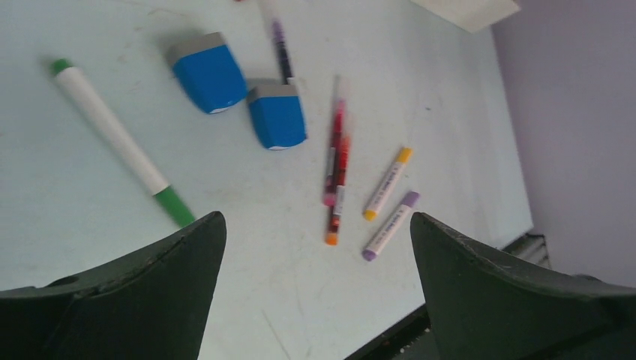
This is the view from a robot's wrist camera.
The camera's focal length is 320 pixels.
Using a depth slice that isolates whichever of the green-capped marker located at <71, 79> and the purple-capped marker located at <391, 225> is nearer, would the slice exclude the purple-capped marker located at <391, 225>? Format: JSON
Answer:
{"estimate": "yes"}
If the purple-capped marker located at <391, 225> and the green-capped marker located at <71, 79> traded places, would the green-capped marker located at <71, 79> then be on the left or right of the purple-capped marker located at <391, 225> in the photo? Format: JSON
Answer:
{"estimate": "right"}
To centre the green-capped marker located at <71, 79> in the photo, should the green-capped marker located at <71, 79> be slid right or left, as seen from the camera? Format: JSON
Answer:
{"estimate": "right"}
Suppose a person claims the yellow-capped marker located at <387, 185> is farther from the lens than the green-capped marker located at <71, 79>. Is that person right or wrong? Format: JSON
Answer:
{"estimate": "right"}
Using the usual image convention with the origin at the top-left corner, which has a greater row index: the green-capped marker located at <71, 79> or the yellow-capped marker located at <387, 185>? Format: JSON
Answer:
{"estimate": "the yellow-capped marker"}
